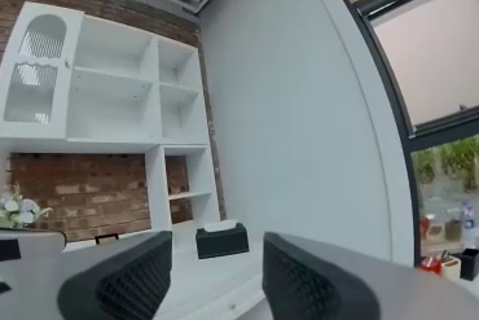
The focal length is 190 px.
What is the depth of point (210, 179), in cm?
102.1
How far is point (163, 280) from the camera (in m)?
0.096
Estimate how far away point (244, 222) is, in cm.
122.5
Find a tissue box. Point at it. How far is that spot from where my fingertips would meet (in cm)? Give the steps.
Where the fingertips would meet: pixel (199, 227), depth ≈ 10.7 cm
Tissue box: pixel (224, 244), depth ≈ 69.6 cm
Forward = object depth - fingertip depth = 69.6 - 10.7 = 58.9 cm
Right of the fingertips ≈ 5.7 cm
Down from the fingertips ≈ 36.6 cm
Straight-line distance = √(forward² + right² + down²) = √(58.9² + 5.7² + 36.6²) = 69.6 cm
